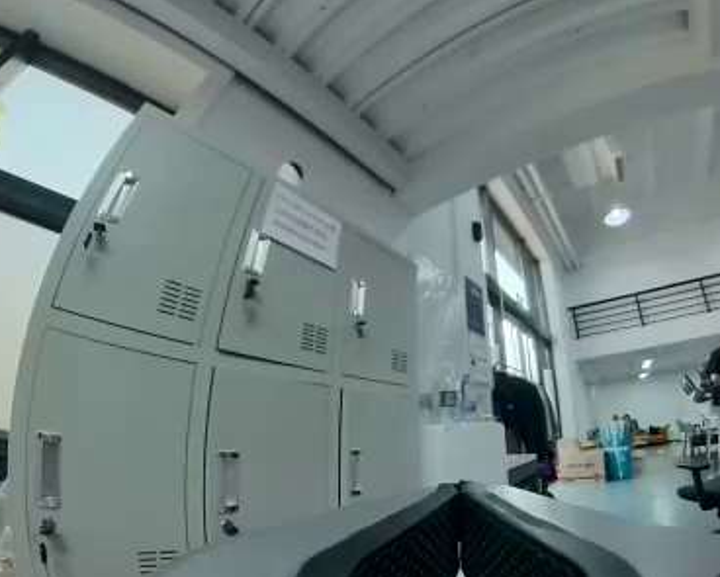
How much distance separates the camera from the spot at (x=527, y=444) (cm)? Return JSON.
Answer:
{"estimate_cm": 178.7}
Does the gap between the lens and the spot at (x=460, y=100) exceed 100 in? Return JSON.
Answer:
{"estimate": false}
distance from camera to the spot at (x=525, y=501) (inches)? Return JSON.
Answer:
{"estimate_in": 2.8}
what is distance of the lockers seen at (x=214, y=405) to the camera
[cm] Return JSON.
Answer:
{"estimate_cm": 51.0}
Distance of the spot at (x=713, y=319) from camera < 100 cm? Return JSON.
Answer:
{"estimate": false}
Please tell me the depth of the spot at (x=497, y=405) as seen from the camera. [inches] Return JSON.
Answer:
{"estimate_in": 80.4}
